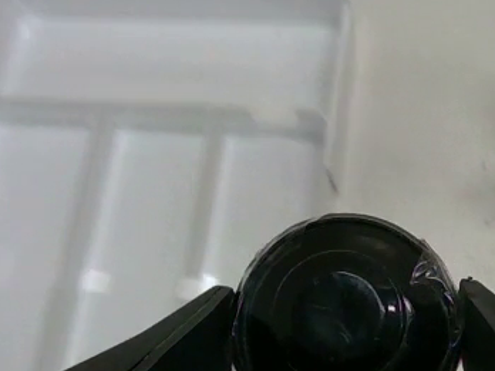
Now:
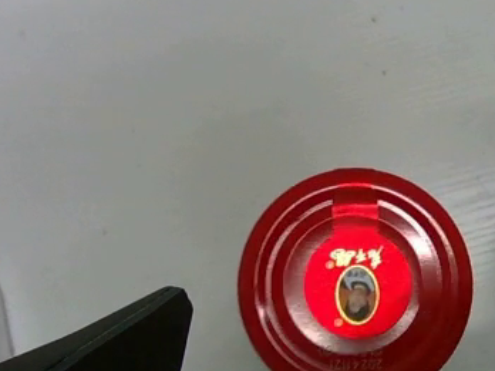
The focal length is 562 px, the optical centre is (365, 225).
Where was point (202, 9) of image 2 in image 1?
out of view
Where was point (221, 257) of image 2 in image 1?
out of view
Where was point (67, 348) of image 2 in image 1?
on the gripper
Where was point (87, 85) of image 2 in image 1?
out of view
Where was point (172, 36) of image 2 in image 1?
out of view
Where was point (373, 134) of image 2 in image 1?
out of view
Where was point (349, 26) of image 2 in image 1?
out of view
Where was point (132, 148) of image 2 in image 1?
out of view
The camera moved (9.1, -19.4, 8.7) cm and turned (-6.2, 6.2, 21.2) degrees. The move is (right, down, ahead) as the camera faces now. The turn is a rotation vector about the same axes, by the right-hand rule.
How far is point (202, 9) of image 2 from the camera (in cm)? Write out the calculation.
Match in image 1: out of view, so can't triangulate
Depth ≈ 31.9 cm
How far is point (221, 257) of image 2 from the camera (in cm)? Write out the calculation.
Match in image 1: out of view, so can't triangulate
Depth ≈ 29.6 cm
